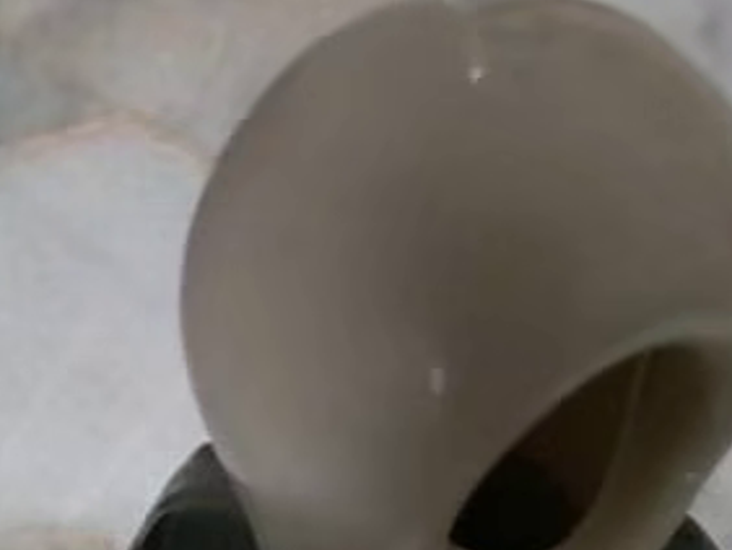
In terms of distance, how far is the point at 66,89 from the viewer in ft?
2.370

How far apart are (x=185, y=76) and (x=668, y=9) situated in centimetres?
32.0

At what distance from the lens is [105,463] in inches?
25.93

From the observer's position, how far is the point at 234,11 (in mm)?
732

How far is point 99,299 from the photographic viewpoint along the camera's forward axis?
2.248 feet

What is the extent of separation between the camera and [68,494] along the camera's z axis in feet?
2.148

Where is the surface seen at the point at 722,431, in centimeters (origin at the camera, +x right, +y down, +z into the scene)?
(2.3, 1.0, 6.7)

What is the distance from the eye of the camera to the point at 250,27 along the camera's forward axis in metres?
0.729

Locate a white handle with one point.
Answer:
(484, 463)

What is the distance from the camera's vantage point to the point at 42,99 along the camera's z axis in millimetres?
721

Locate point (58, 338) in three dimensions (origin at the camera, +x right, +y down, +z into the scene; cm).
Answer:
(-20.0, 4.1, 68.0)

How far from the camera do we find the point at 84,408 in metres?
0.668
